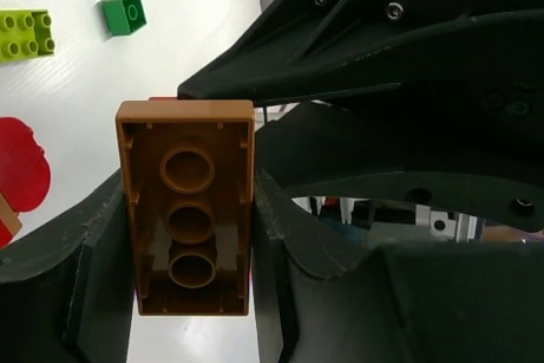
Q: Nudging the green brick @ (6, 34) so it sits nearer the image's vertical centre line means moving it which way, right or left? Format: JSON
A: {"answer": "right"}
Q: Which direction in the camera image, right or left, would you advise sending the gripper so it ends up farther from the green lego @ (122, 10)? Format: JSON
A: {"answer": "right"}
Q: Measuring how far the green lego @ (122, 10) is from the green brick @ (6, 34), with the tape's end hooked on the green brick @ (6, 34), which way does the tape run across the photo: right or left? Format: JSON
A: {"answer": "right"}
